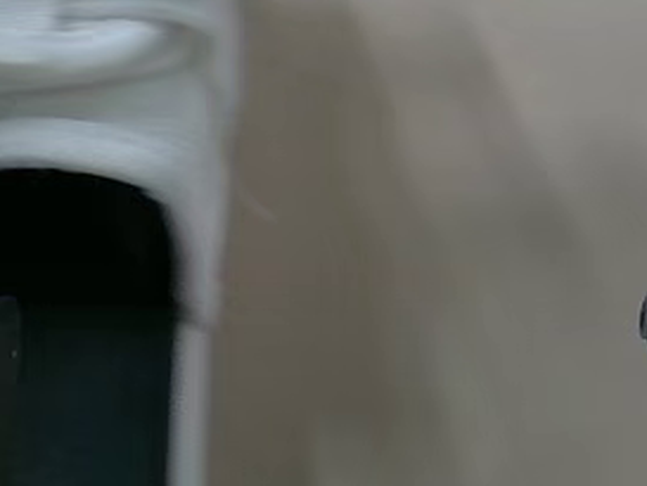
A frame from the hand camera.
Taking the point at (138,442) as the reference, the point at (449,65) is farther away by 8.4 cm.
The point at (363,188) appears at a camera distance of 18.1 cm.
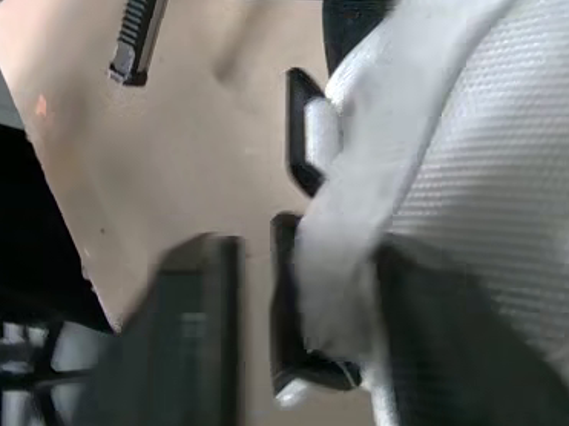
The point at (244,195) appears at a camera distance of 21.4 cm.
